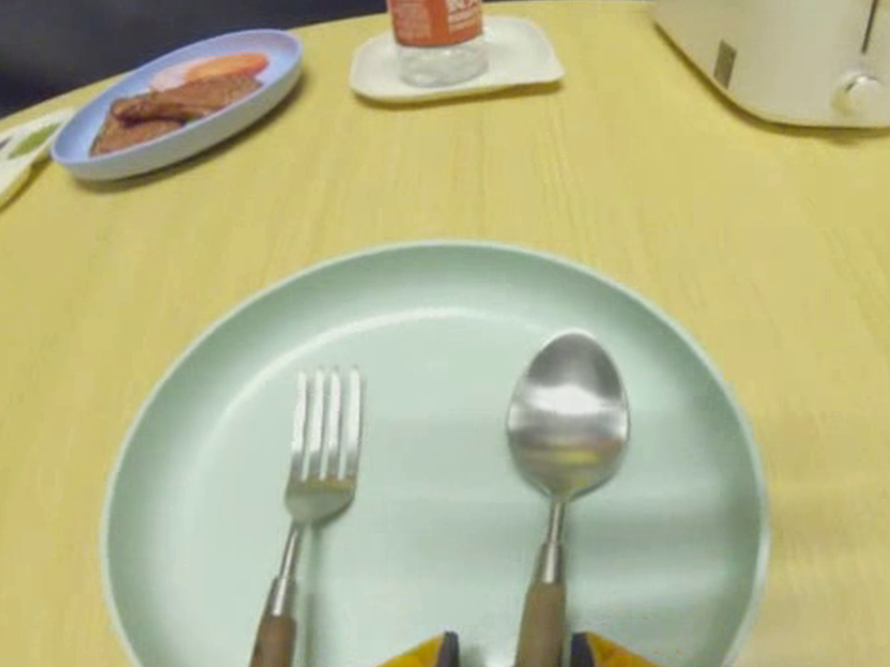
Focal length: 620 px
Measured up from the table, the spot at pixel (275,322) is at 1.9 cm.
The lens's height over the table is 18.7 cm.
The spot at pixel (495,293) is 1.6 cm above the table.
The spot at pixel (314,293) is 2.2 cm above the table.
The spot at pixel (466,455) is 0.0 cm above the table.
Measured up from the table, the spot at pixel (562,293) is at 2.1 cm.
